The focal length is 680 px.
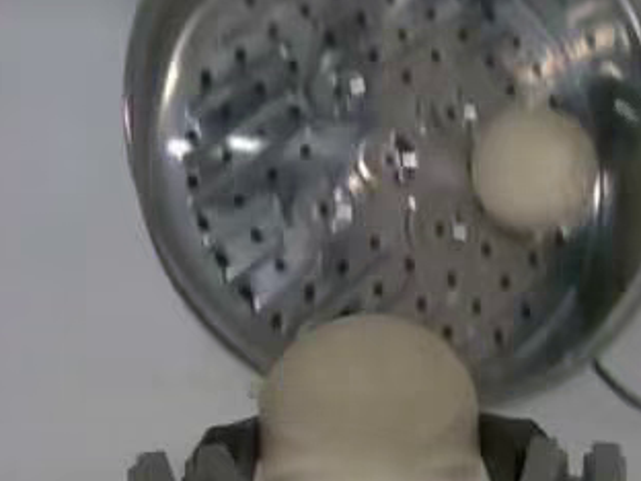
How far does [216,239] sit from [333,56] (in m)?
0.134

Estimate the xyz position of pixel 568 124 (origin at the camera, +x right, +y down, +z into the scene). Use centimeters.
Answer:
(14.5, -6.7, 39.3)

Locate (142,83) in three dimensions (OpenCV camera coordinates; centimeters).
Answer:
(-8.6, -7.6, 34.0)

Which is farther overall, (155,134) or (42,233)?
(42,233)

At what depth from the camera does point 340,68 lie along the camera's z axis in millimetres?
421

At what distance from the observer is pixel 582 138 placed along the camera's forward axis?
15.31 inches

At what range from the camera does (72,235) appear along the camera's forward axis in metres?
0.526

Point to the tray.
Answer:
(311, 165)

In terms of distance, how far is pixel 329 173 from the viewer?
1.339 feet

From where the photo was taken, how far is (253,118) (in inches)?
16.06

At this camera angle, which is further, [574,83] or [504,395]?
[574,83]

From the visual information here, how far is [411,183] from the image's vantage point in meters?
0.414

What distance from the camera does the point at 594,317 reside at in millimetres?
352

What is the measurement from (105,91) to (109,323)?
18.4 cm

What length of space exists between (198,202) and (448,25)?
0.194 metres

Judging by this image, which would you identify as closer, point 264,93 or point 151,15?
point 151,15

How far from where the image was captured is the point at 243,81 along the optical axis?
1.346ft

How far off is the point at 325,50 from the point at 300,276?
0.140 m
